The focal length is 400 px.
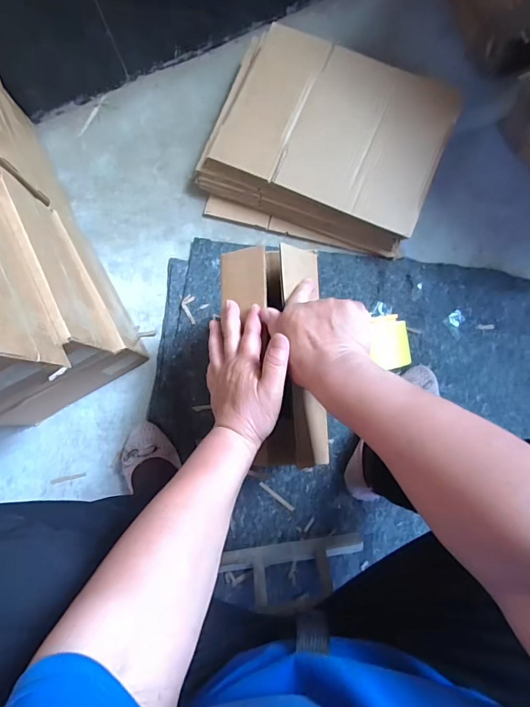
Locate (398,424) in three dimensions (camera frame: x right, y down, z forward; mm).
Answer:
(97, 51, 291)

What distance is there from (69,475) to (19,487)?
86 millimetres

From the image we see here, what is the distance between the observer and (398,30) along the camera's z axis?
0.845 m

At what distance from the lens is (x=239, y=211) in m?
0.775

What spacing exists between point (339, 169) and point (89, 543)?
0.668m

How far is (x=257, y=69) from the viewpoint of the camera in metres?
0.732

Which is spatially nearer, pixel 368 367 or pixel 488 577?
pixel 488 577

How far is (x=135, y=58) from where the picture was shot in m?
0.776

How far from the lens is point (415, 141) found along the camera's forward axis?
695 mm

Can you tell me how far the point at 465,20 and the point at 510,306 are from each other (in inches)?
22.62

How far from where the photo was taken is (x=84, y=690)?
225mm

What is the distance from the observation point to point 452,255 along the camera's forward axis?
2.532 feet

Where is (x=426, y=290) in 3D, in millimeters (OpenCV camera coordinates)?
(292, -114, 730)

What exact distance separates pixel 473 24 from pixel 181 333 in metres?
0.821

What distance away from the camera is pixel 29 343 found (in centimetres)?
40.2

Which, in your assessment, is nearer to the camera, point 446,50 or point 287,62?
point 287,62

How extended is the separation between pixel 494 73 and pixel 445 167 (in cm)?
21.5

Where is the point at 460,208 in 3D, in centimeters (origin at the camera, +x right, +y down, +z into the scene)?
(37.9, -28.1, 78.1)

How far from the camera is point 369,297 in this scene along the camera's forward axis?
0.733 metres

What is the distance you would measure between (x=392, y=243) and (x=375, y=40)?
0.491 m

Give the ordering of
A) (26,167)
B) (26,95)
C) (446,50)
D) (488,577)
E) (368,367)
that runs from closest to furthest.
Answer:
(488,577)
(368,367)
(26,167)
(26,95)
(446,50)

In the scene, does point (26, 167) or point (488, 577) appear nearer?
point (488, 577)

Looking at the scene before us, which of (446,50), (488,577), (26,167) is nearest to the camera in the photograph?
(488,577)
